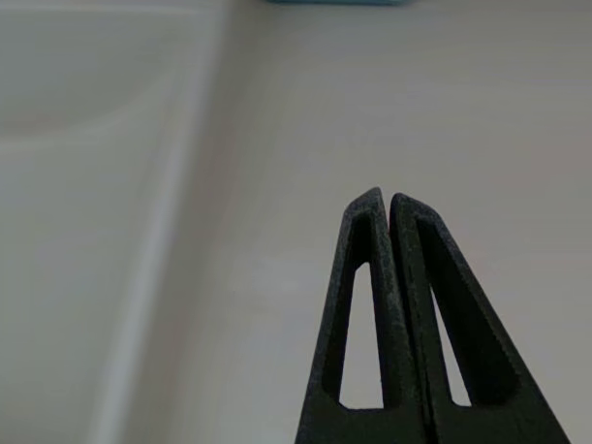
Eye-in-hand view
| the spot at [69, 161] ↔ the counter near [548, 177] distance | 375 millimeters |
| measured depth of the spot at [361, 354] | 360 millimeters |
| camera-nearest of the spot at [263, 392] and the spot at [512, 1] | the spot at [263, 392] |
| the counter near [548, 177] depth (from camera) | 397 millimeters |
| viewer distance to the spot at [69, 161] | 527 millimeters |
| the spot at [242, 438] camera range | 356 millimeters |
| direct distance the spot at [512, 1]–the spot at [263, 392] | 341 millimeters |
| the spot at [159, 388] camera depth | 358 millimeters |
